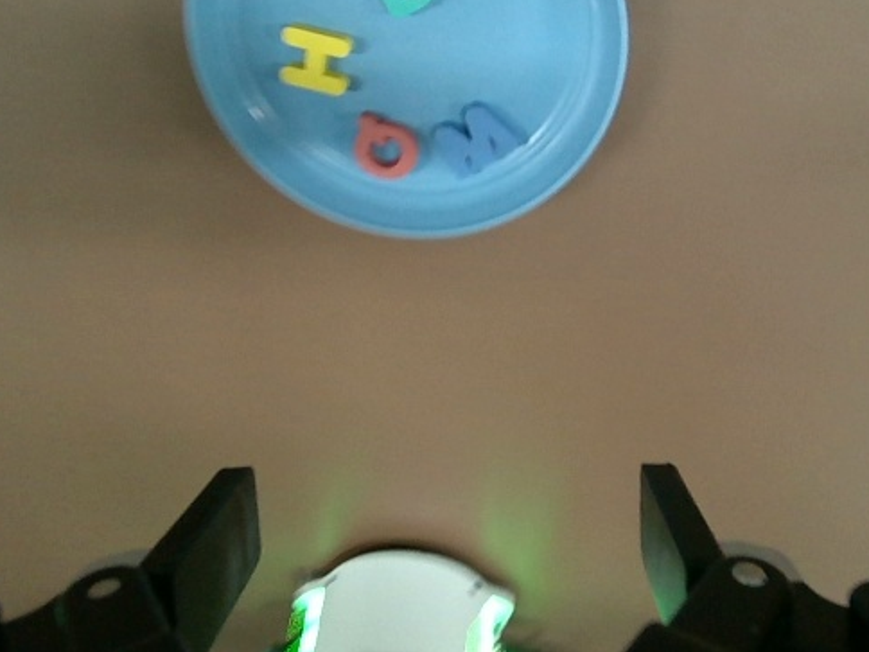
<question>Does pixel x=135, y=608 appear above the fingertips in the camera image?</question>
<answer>no</answer>
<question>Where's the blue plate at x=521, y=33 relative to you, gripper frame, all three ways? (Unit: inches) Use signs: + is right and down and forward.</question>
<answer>[+1.0, -5.1, +6.9]</answer>
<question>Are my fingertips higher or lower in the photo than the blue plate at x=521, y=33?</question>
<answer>lower</answer>
